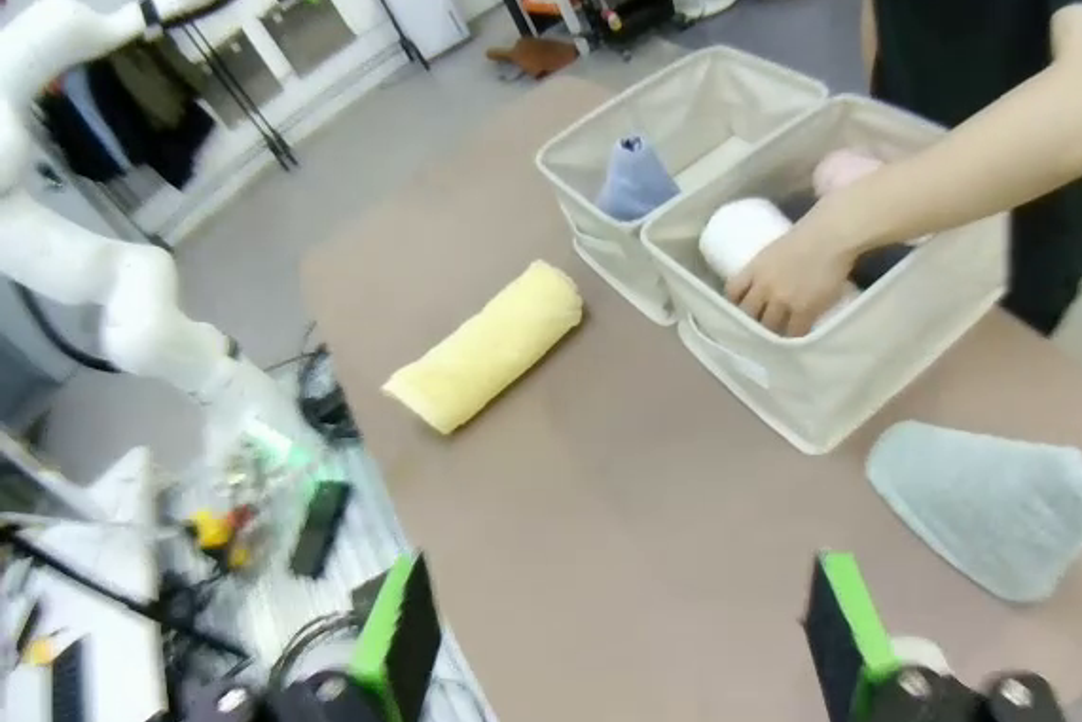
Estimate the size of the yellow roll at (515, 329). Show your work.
True size ≈ 21.5 cm
Edges: (414, 410), (573, 284)
Size in pixels = √((573 − 414)² + (410 − 284)²) = 203 px
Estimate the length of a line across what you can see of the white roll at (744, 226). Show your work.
True size ≈ 8.1 cm
Edges: (705, 261), (771, 204)
Size in pixels = √((771 − 705)² + (261 − 204)²) = 87 px
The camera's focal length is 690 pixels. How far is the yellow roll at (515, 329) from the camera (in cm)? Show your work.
Depth = focal length × true size ÷ size in pixels = 690 × 21.5 ÷ 203 = 73.1 cm
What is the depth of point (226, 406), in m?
0.94
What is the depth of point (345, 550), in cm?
89.4
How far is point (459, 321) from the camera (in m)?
0.85
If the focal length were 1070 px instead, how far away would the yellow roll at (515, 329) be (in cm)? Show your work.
Depth = focal length × true size ÷ size in pixels = 1070 × 21.5 ÷ 203 = 113.3 cm
